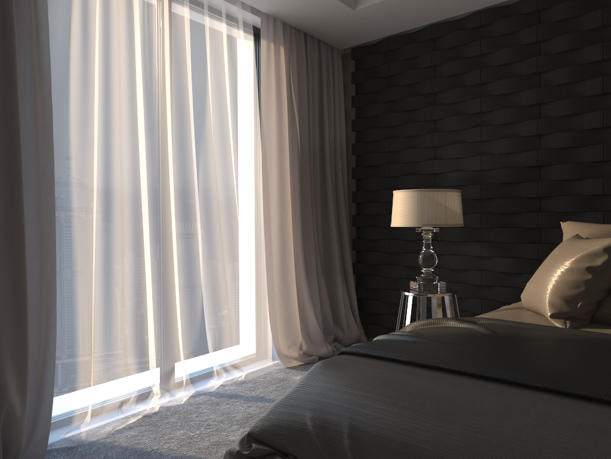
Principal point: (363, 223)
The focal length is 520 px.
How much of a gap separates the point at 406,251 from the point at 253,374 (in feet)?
4.72

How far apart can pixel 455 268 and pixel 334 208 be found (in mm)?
1137

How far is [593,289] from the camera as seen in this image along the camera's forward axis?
212 centimetres

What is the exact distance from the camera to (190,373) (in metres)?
3.20

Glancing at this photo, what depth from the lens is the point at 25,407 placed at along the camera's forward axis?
2.14 metres

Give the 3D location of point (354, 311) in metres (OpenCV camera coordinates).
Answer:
(-0.08, 0.72, 4.31)

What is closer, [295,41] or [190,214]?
[190,214]

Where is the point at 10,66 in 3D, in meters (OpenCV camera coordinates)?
(-1.48, -0.66, 2.21)

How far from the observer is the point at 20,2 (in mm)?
2301

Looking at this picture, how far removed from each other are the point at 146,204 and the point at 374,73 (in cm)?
222

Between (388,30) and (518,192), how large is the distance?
1605mm

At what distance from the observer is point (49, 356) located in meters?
2.35

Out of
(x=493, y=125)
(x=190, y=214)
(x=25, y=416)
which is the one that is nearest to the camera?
(x=25, y=416)

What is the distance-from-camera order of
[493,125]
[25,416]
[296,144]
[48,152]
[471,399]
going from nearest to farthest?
[471,399]
[25,416]
[48,152]
[493,125]
[296,144]

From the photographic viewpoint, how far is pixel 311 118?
4.08 metres

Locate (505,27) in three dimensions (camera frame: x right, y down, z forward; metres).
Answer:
(0.95, -1.31, 3.49)

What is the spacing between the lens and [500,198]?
11.7ft

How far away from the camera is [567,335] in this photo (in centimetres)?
188

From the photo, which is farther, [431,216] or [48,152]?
[431,216]

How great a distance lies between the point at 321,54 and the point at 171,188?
6.17 feet

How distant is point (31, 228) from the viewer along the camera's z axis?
2296 mm

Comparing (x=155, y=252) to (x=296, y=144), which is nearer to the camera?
(x=155, y=252)

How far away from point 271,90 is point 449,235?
5.37 ft
